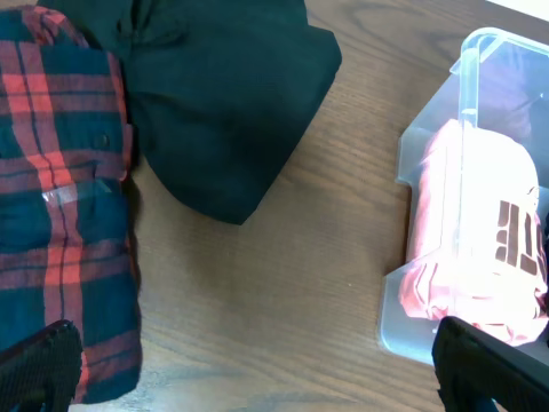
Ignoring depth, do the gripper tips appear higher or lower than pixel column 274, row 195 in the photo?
lower
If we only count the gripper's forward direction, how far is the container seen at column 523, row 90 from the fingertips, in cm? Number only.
26.5
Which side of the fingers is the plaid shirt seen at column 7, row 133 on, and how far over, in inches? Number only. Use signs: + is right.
-6.9
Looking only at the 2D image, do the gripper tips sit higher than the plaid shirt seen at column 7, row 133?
no
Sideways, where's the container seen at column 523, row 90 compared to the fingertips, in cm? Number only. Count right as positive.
24.1
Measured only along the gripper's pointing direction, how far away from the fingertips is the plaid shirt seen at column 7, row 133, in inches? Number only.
7.6
